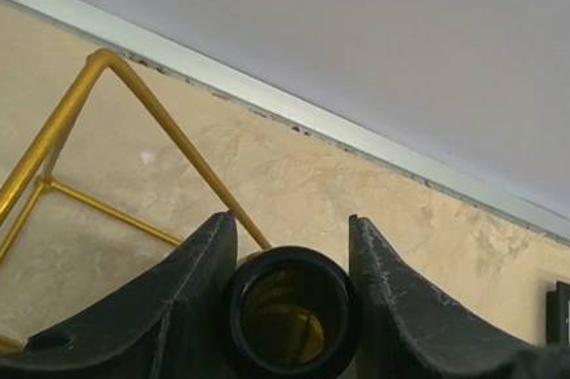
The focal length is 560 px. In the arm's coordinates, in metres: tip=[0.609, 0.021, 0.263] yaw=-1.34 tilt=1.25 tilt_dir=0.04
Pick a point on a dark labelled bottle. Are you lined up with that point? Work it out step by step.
Dark labelled bottle: at (288, 298)
Where the gripper would land, going straight down: (111, 291)
Offset right in the image ≈ -0.007 m, after correcting for the viewing angle (in raw pixels, the point is right of the landing spot)
Offset up in the image ≈ -0.020 m
Image right, in the arm's axes = (cos(yaw), sin(yaw)) = (cos(-1.34), sin(-1.34)) = (0.229, -0.973)
Image up, in the arm's axes = (-sin(yaw), cos(yaw)) = (0.973, 0.229)
Move = offset right × image right + offset up × image up = -0.007 × (0.229, -0.973) + (-0.020) × (0.973, 0.229) = (-0.021, 0.002) m
New position = tip + move = (0.609, 0.021) + (-0.021, 0.002) = (0.588, 0.023) m
Distance to move = √((-0.021)² + 0.002²) = 0.021 m
Lined up (within 0.02 m)? 0.021 ≥ 0.02, so no
